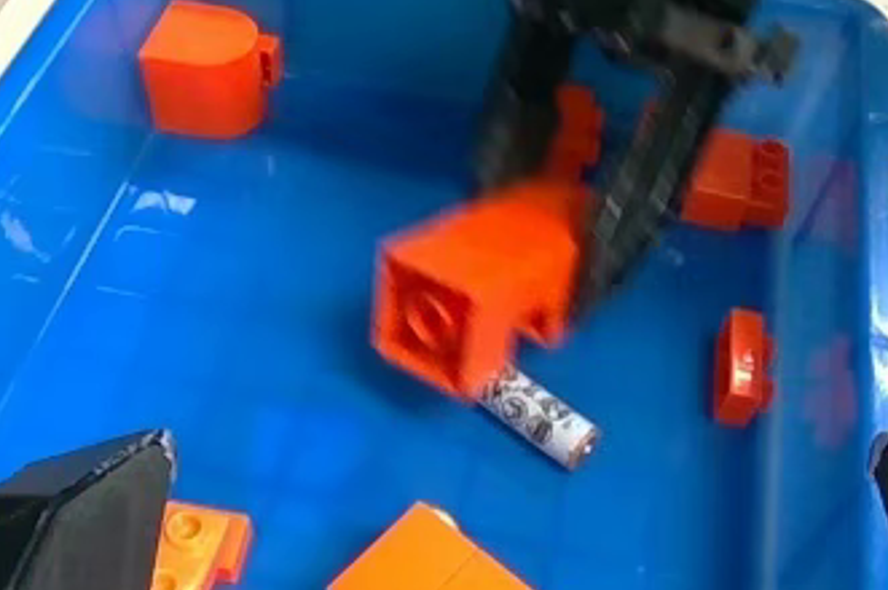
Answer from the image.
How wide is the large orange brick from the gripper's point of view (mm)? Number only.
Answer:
48
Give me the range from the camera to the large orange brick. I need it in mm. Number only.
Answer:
239
